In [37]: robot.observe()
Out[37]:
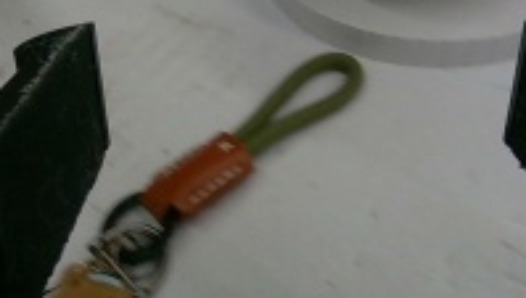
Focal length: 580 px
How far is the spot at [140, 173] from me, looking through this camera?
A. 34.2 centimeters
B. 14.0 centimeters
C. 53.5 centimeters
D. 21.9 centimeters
D
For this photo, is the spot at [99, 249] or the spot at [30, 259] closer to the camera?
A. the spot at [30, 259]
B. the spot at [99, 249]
A
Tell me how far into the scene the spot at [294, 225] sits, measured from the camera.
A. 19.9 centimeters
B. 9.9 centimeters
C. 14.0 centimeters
A
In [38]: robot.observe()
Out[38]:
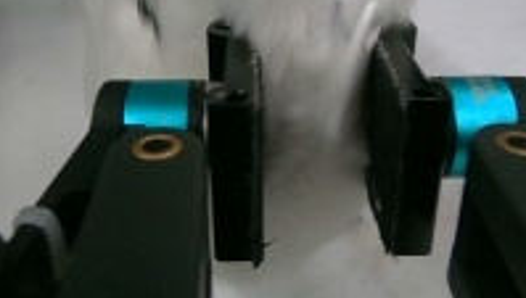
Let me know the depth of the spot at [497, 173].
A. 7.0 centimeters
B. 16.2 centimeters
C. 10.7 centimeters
A
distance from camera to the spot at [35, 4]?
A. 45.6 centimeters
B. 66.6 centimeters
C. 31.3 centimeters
C
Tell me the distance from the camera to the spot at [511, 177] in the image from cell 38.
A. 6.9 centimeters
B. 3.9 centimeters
A
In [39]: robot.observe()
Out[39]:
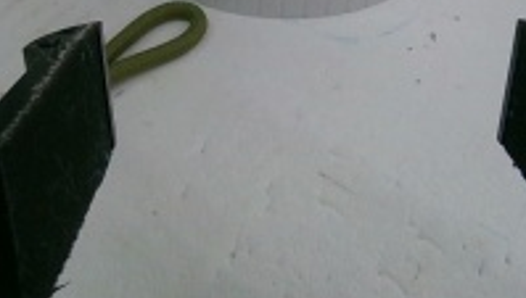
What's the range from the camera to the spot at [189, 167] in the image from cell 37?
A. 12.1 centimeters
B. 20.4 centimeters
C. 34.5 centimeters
B
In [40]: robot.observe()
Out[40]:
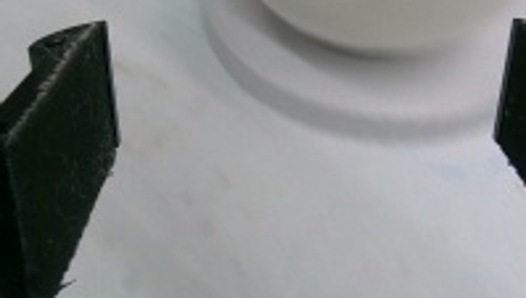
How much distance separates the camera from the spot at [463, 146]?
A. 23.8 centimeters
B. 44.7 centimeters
A
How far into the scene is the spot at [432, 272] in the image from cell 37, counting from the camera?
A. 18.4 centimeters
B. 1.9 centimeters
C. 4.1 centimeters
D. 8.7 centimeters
A
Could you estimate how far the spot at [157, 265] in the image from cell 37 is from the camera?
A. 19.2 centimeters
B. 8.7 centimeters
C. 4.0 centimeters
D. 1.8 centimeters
A
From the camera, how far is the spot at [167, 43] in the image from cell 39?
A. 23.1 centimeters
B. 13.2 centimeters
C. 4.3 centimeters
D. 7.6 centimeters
A
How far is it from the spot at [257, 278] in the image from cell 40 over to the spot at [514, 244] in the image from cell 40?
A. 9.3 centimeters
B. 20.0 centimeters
A
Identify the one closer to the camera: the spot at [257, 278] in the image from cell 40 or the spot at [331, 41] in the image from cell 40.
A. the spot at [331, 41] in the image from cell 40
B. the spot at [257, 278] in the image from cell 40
B
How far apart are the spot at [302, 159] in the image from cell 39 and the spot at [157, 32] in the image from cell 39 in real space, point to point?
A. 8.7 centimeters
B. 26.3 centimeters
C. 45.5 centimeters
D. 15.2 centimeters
A
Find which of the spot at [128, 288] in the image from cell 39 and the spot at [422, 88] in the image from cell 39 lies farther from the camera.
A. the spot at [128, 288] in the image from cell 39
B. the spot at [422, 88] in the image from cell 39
B
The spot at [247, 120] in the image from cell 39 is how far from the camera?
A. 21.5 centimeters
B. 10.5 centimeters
A
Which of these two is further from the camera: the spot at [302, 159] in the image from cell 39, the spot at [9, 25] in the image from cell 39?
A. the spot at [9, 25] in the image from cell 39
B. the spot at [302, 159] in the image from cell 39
A
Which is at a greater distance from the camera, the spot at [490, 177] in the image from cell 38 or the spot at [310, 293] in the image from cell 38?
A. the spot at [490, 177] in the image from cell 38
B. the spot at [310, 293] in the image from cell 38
B
